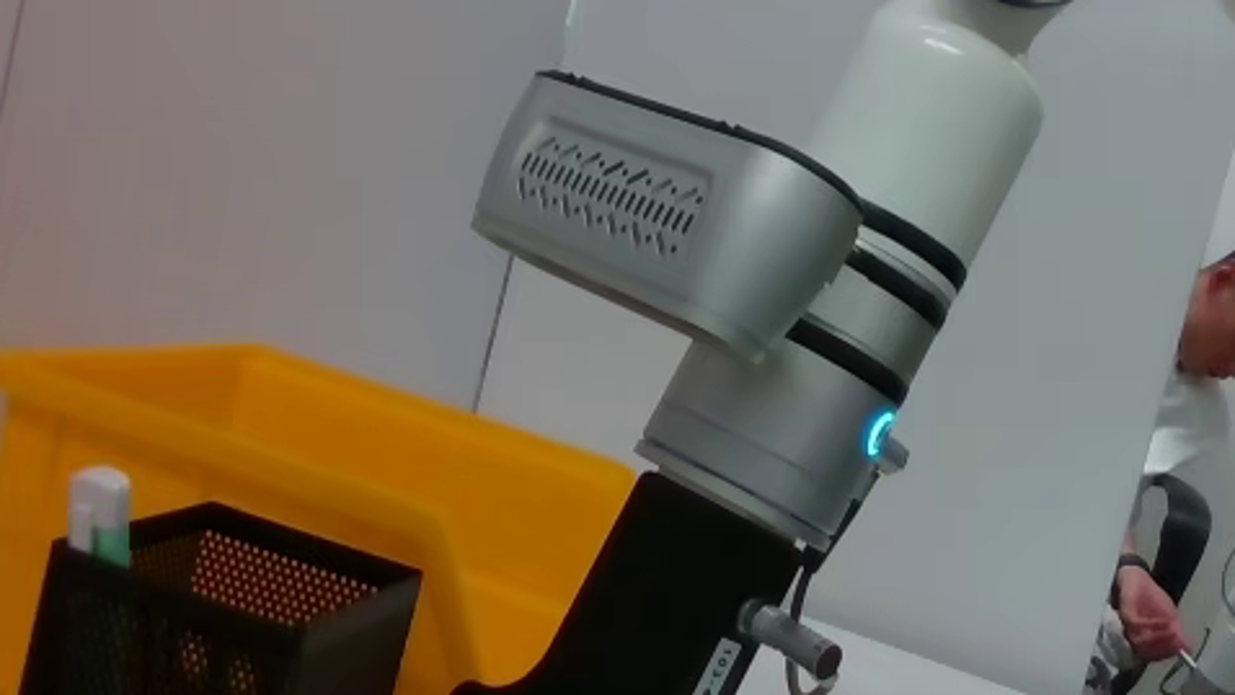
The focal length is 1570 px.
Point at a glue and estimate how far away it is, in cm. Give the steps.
Pixel: (99, 515)
Opposite edges: (99, 466), (99, 556)
Span in pixels = 556 - 466 = 90 px
Actual span ≈ 2.4 cm
Distance from the camera = focal length × actual span / span in pixels = 1570 × 2.4 / 90 = 41.9 cm
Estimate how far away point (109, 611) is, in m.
0.391
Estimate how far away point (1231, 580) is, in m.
2.038
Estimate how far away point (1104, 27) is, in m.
0.877
